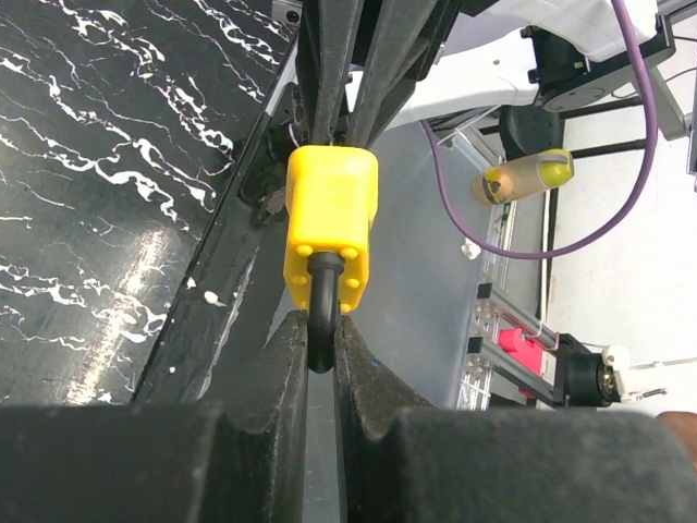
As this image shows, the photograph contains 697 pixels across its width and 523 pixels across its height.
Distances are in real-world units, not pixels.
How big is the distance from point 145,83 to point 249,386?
0.536m

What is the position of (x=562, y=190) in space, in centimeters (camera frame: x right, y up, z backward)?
(128.0, 42.7, -287.4)

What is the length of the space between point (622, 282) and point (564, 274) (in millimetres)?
307

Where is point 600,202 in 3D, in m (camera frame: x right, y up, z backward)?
(1.384, 0.326, -2.641)

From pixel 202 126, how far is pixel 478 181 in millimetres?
563

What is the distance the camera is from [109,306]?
0.460m

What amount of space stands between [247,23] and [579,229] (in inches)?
98.21

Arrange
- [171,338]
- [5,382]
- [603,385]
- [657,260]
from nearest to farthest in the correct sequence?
1. [5,382]
2. [171,338]
3. [603,385]
4. [657,260]

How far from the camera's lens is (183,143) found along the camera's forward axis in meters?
0.543

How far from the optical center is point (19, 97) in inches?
17.15

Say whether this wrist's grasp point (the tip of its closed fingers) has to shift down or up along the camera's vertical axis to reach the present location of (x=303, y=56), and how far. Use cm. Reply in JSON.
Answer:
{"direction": "up", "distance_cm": 10.8}

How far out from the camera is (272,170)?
24.07 inches

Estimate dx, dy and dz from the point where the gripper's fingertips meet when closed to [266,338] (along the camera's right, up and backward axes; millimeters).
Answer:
(-92, -75, -422)

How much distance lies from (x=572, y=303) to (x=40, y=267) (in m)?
2.575

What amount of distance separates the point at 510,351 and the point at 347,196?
86.1cm

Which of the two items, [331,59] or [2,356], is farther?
[2,356]

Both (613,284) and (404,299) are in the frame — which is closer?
(404,299)

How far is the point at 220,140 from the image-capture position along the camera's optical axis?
577mm

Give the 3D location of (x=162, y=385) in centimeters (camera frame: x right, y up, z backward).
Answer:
(-19.5, -13.0, -48.3)

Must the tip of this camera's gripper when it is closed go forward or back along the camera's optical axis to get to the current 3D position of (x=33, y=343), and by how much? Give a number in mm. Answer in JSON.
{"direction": "forward", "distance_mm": 262}

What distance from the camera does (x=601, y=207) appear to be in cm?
262.9

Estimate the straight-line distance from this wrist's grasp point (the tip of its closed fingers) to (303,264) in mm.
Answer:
23

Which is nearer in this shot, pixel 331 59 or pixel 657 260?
pixel 331 59

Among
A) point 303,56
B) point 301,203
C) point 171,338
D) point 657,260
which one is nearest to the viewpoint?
point 301,203

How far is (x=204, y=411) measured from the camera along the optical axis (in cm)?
3.4

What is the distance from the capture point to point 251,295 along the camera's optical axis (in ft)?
1.861

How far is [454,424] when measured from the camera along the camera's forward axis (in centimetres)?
3.3
